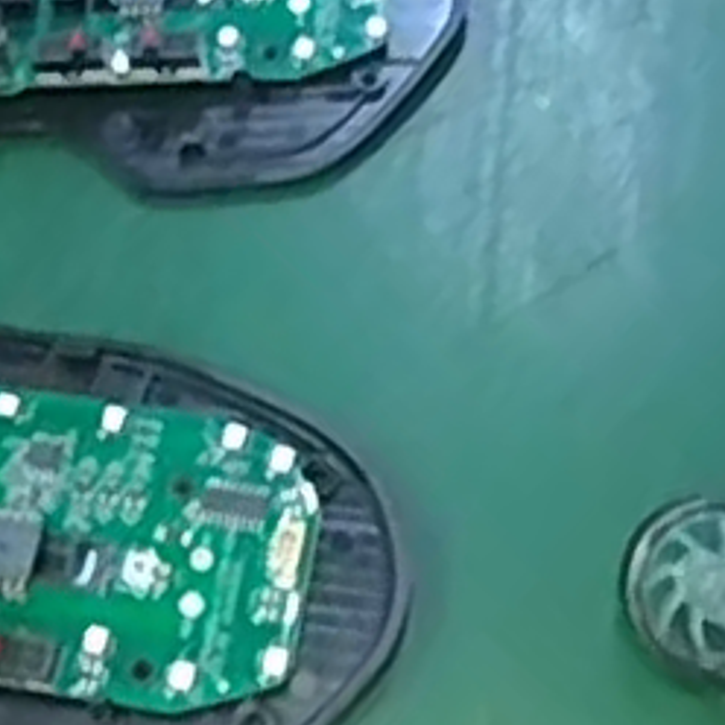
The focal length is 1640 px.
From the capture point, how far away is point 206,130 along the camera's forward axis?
0.938 feet

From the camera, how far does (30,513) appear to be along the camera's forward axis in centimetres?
25.1

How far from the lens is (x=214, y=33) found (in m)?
0.288

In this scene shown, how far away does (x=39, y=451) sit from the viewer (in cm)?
25.7

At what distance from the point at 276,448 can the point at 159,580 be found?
26 mm

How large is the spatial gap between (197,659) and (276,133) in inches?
3.73

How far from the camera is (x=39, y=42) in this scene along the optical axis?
0.932 feet

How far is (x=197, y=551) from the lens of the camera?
249 mm

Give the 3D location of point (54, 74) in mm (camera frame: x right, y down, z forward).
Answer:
(-54, -50, 285)

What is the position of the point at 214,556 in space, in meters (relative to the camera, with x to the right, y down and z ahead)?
(-0.022, 0.029, 0.248)

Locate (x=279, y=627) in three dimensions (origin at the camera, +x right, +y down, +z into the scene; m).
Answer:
(-0.012, 0.038, 0.244)

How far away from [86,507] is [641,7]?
0.137 meters

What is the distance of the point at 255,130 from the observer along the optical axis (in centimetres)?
28.7

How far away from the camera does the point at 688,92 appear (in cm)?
29.3

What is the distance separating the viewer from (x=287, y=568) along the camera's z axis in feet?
0.809
